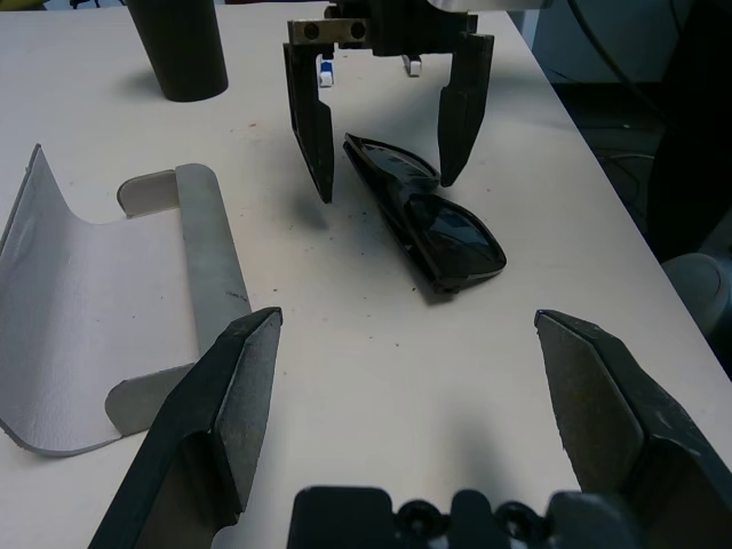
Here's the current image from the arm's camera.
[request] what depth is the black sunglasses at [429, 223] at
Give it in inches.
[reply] Approximately 8.7 in.
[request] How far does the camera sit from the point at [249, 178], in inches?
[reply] The camera is 11.5 in from the point at [249, 178].
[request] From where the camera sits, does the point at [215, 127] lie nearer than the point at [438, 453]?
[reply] no
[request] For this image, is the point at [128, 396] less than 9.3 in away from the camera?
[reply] yes
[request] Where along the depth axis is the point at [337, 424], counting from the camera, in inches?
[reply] It's roughly 6.4 in from the lens.
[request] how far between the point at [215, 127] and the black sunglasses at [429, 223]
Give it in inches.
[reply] Close to 8.6 in.
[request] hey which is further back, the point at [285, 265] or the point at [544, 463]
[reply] The point at [285, 265], by depth.
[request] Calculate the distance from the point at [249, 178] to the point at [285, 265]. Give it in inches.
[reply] That's roughly 3.7 in.
